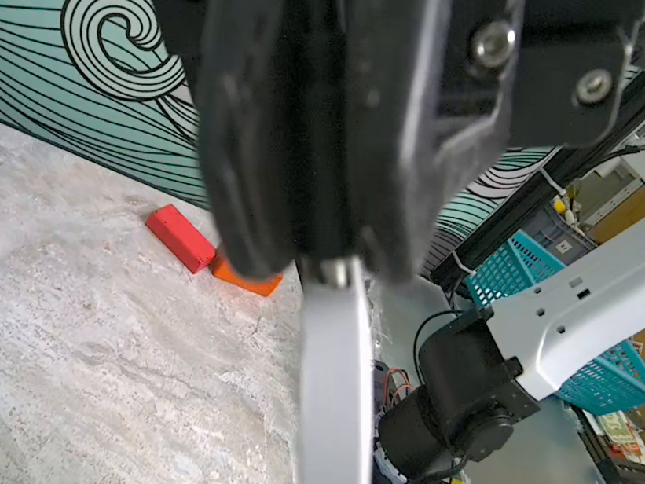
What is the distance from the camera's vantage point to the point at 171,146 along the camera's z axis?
22.16 inches

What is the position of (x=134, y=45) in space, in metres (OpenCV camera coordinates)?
(-0.169, -0.162, 0.494)

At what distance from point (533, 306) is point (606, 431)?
1.959 ft

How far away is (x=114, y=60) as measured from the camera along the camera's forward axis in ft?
1.632

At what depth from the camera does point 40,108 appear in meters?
0.505

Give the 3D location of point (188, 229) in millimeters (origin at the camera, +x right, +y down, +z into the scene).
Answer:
(-118, -8, 472)

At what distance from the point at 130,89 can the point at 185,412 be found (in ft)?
1.000

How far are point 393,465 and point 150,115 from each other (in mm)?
387

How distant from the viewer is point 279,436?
1.297ft

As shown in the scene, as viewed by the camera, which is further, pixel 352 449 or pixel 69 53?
pixel 69 53

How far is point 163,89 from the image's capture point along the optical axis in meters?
0.525

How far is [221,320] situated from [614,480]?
629 mm

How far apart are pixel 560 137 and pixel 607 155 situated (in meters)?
0.658

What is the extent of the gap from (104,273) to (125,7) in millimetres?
221

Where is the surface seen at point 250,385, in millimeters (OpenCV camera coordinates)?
(-58, 108, 411)

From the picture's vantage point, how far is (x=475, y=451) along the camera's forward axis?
403mm

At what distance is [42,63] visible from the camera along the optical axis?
0.483m

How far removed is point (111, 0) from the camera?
1.533ft

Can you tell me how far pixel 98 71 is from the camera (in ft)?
1.636
